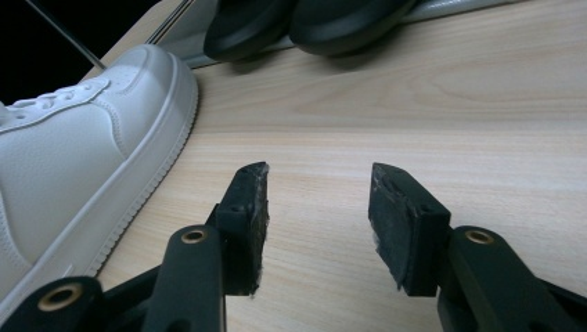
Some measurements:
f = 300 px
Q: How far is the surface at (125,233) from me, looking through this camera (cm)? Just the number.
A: 21.6
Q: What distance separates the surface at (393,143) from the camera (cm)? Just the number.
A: 16.0
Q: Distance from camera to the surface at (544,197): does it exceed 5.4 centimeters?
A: Yes.
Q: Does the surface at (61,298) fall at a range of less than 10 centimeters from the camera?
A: Yes.
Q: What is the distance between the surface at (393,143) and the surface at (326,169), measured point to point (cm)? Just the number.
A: 3.9
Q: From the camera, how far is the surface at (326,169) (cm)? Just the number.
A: 17.0
